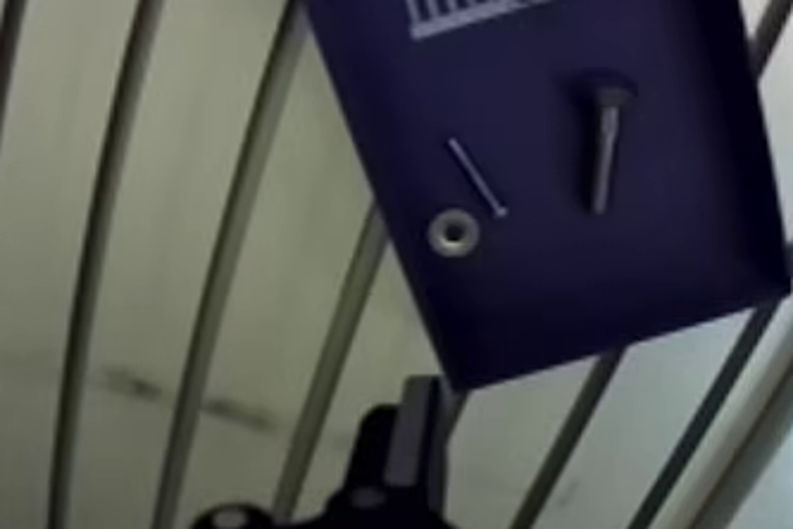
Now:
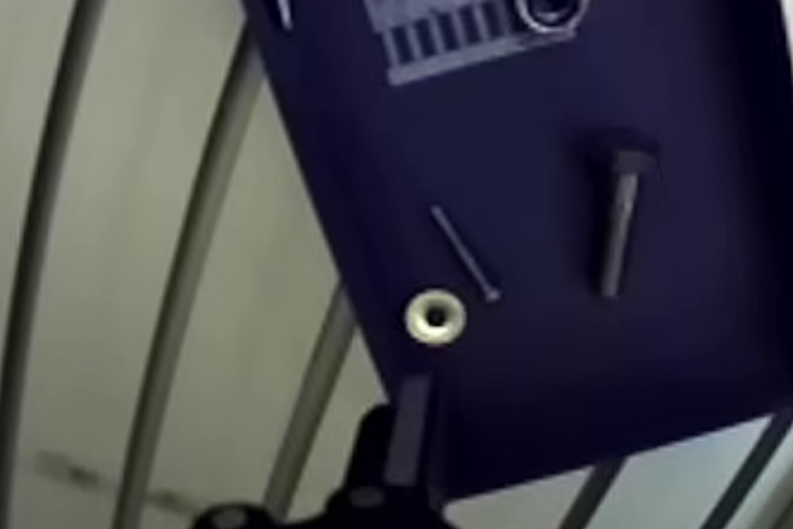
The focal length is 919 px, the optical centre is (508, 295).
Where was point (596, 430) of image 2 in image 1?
[590, 328]
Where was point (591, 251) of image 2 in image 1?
[583, 174]
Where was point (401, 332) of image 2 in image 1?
[425, 246]
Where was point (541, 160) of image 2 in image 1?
[539, 99]
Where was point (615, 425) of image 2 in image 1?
[606, 323]
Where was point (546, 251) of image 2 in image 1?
[545, 175]
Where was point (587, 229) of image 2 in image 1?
[578, 156]
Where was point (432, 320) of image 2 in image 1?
[450, 236]
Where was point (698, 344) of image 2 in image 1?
[678, 254]
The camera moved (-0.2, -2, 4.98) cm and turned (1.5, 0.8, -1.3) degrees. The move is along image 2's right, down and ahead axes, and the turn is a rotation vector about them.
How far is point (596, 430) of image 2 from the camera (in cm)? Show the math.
In image 1: (590, 328)
Lens distortion: small
Corrected for the turn = (590, 328) rotated by (-1.5, -0.8, 1.3) degrees = (576, 354)
Parallax in y = 354 - 430 = -76 px
Pixels from centre = 354 - 295 = 59 px
Depth = (focal length · move down - pixels from centre · move ahead) / parallax = (919 · (-2) - 59 · 4.98) / (-76) = (-1838 - 293.82) / (-76) = -2131.82 / (-76) = 28.1 cm
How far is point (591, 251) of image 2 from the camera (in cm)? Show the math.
In image 1: (583, 174)
Lens distortion: small
Corrected for the turn = (583, 174) rotated by (-1.5, -0.8, 1.3) degrees = (572, 200)
Parallax in y = 200 - 251 = -51 px
Pixels from centre = 200 - 295 = -95 px
Depth = (focal length · move down - pixels from centre · move ahead) / parallax = (919 · (-2) - (-95) · 4.98) / (-51) = (-1838 - (-473.1)) / (-51) = -1364.9 / (-51) = 26.8 cm
